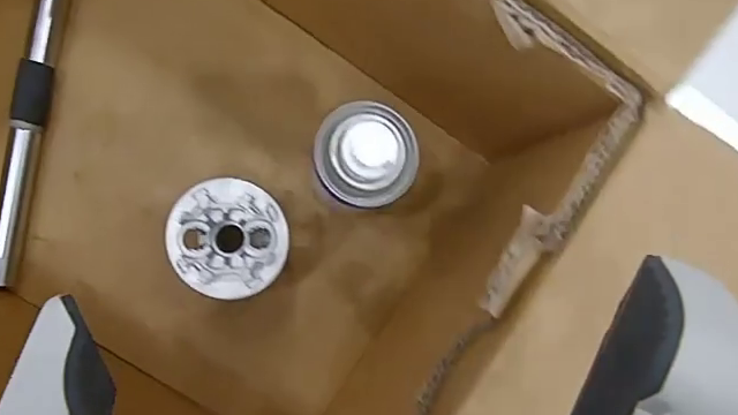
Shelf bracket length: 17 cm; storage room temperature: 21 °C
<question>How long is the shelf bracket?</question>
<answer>17 cm</answer>
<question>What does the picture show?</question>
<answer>A gripper is above an open cardboard box holding two round metallic objects and a shiny rod with a black band.</answer>
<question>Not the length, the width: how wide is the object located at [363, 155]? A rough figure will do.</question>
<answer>around 5 centimeters</answer>
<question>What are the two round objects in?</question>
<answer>They are in a cardboard box.</answer>
